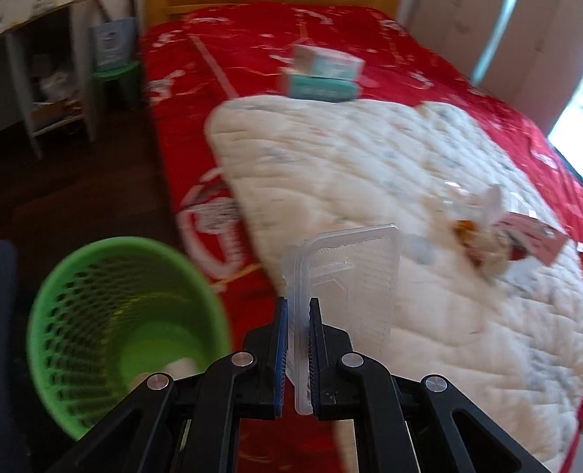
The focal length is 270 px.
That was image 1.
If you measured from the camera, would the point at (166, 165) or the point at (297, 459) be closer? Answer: the point at (297, 459)
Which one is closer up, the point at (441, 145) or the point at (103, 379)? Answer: the point at (103, 379)
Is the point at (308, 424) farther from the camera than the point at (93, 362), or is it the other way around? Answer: the point at (93, 362)
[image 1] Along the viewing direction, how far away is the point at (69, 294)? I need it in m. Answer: roughly 0.274 m
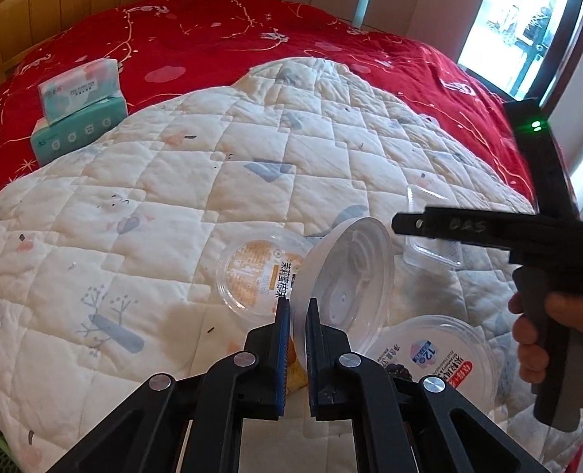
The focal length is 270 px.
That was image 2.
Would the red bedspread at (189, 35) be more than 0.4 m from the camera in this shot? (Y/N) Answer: Y
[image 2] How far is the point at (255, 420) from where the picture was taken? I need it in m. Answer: roughly 0.140 m
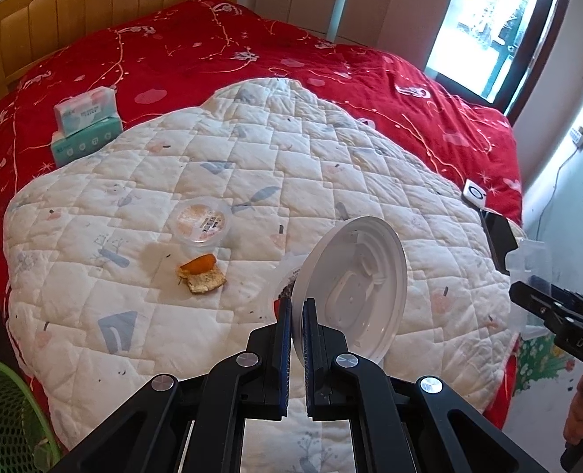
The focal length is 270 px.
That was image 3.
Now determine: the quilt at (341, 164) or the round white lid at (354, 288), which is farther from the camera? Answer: the quilt
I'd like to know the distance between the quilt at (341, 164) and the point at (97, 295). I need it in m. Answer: roughly 0.416 m
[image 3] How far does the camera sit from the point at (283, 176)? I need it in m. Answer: roughly 0.409 m
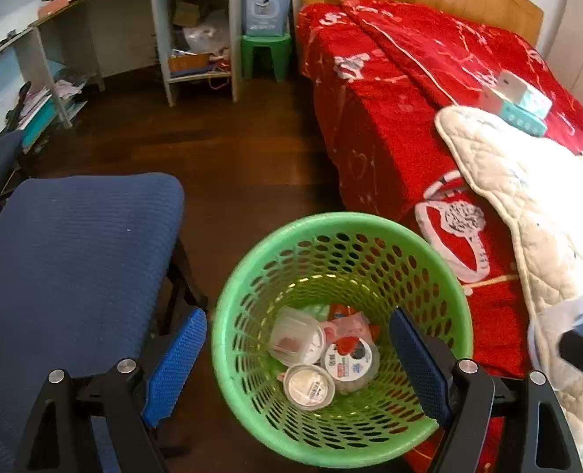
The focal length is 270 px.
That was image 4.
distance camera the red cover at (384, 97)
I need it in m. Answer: roughly 0.491 m
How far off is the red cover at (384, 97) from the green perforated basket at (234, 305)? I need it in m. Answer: roughly 0.493 m
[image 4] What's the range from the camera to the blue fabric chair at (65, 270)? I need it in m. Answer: roughly 0.260 m
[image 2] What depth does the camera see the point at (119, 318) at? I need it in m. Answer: roughly 0.155 m
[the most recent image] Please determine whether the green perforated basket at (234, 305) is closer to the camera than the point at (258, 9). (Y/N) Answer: Y
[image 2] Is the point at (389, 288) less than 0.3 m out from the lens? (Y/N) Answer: Y
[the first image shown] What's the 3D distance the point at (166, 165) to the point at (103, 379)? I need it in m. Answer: roughly 0.391 m
